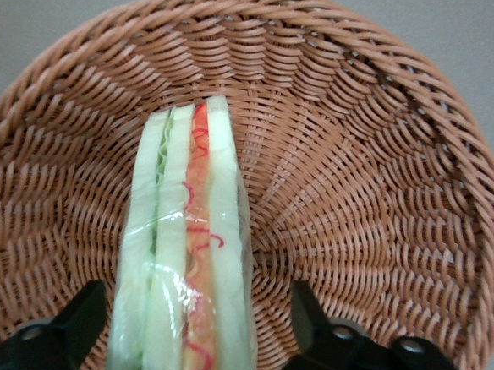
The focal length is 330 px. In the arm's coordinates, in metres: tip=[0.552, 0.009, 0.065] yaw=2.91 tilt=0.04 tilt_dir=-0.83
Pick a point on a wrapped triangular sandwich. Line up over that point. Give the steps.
Wrapped triangular sandwich: at (185, 254)
Going straight down, the gripper lands at: (201, 286)
Gap right in the picture ~ -0.002 m
Gap up in the picture ~ 0.029 m
Picture right, in the arm's axes = (cos(yaw), sin(yaw)) = (cos(2.91), sin(2.91)) = (-0.973, 0.230)
Picture up, in the arm's axes = (-sin(yaw), cos(yaw)) = (-0.230, -0.973)
Move = gap right * picture right + gap up * picture up = -0.002 * (-0.973, 0.230) + 0.029 * (-0.230, -0.973) = (-0.005, -0.029) m
Target = tip + move = (0.552, 0.009) + (-0.005, -0.029) = (0.547, -0.020) m
Distance to move = sqrt((-0.005)**2 + (-0.029)**2) = 0.029 m
Lined up before moving (within 0.02 m)? 0.029 >= 0.02, so no
